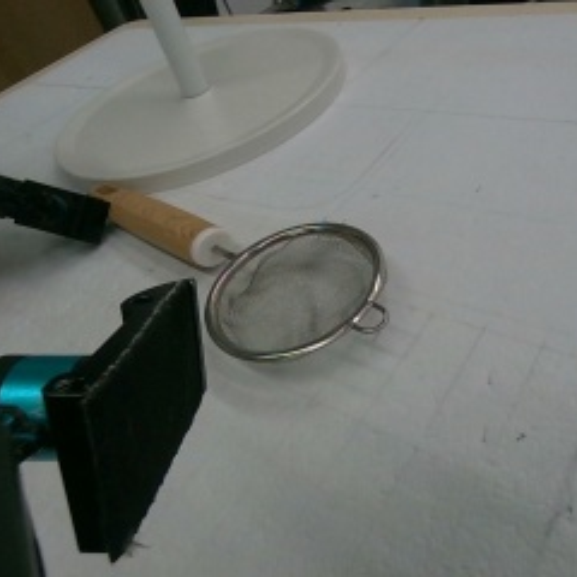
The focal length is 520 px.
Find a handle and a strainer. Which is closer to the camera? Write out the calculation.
Handle: pixel (164, 224), depth: about 24.1 cm
Strainer: pixel (299, 284), depth: about 21.2 cm
Depths: 21.2 < 24.1
Closer to the camera: strainer
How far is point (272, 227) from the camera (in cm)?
24.7
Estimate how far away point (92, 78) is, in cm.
49.5
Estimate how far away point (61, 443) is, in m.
0.07
